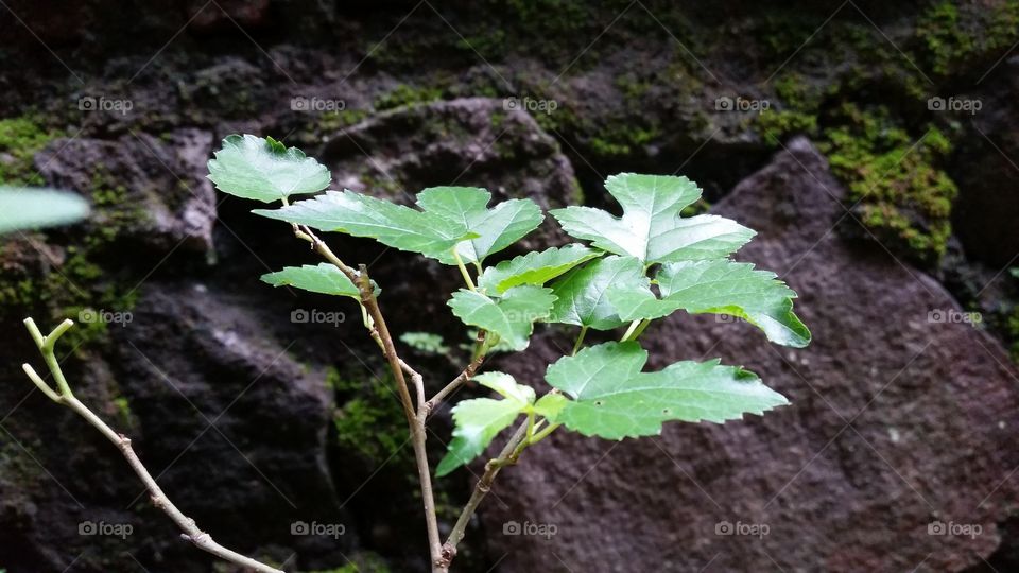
Question: Compute the norm of the vector from the cluster of leaves at 549,292 to the green leaf at 651,393.
Answer: 2.3 inches

Question: What does the cluster of leaves measure lengthwise?
Answer: 9.5 inches

Question: Between the green leaf at 651,393 and the lobed leaf at 424,223, which object is physically bigger?
Answer: The lobed leaf

